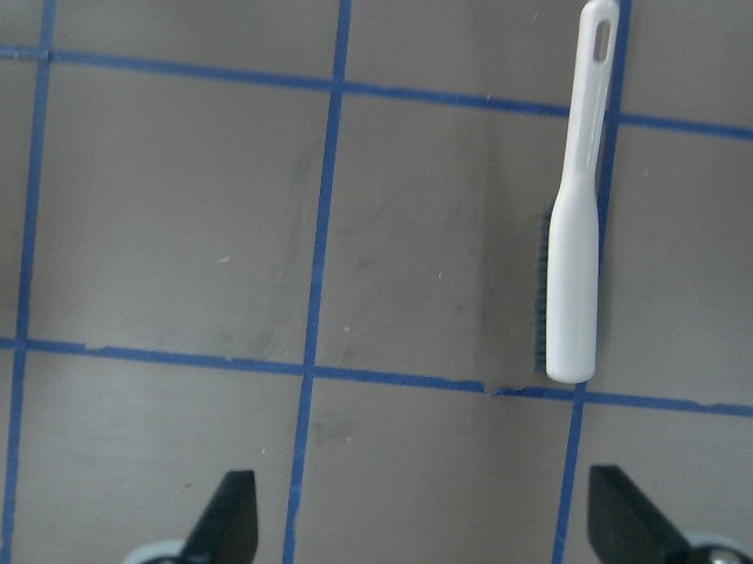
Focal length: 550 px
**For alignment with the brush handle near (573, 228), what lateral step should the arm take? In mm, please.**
It comes to 133 mm to the right.

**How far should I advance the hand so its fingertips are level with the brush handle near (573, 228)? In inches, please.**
Estimated 10.4 in.

